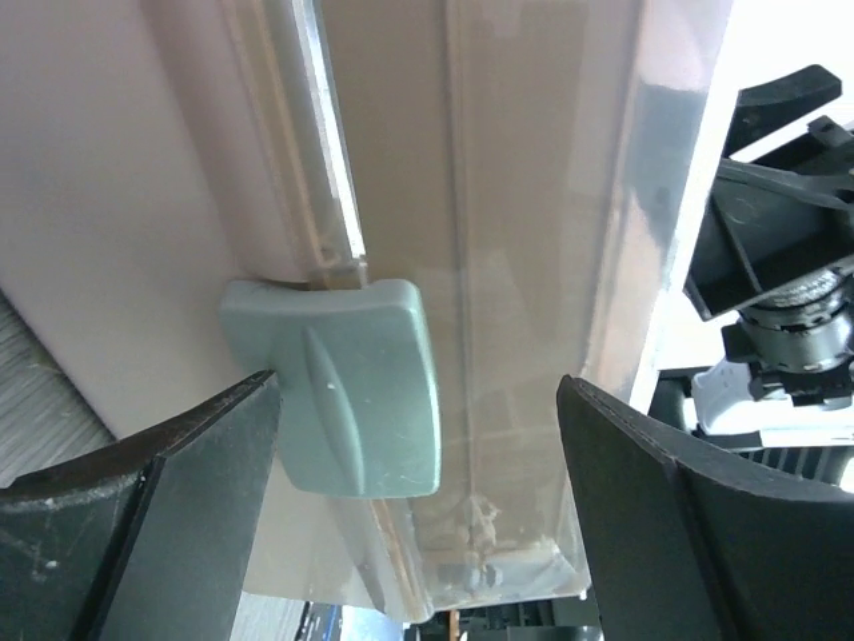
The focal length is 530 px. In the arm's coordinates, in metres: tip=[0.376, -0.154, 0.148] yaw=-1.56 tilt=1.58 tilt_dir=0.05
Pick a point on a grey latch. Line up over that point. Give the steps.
Grey latch: pixel (348, 353)
Where the gripper would land: (323, 388)
Offset right in the picture ≈ -0.015 m, ignoring height (the point only appears right of the landing spot because of the viewpoint)
Offset up in the picture ≈ 0.000 m
Picture right, in the arm's axes = (cos(yaw), sin(yaw)) = (cos(-1.56), sin(-1.56)) = (0.011, -1.000)
Picture up, in the arm's axes = (-sin(yaw), cos(yaw)) = (1.000, 0.011)
Move = offset right × picture right + offset up × picture up = -0.015 × (0.011, -1.000) + 0.000 × (1.000, 0.011) = (0.000, 0.015) m
Target = tip + move = (0.376, -0.154) + (0.000, 0.015) = (0.376, -0.139) m
Length of the move = √(0.000² + 0.015²) = 0.015 m
Lined up before moving (within 0.02 m)? 0.015 < 0.02, so yes
